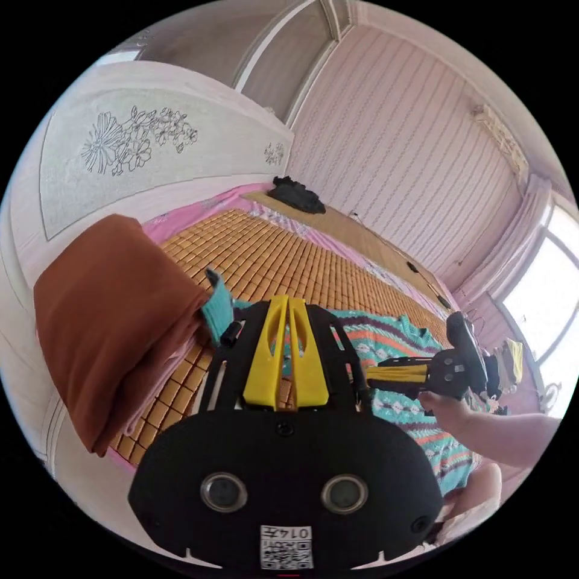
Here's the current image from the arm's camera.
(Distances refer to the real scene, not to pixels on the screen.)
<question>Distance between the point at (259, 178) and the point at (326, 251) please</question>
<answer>About 82.7cm, straight-line.</answer>
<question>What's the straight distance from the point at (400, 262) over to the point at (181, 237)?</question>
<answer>It comes to 155.7cm.</answer>
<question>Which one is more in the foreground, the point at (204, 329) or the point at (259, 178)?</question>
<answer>Looks like the point at (204, 329).</answer>
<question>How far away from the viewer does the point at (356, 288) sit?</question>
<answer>It's about 67.6cm away.</answer>
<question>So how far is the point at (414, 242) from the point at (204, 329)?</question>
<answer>My estimate is 219.3cm.</answer>
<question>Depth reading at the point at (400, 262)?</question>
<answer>That's 130.3cm.</answer>
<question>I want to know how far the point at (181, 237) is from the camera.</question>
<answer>Roughly 47.4cm from the viewpoint.</answer>
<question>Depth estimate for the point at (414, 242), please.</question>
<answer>164.5cm, roughly.</answer>
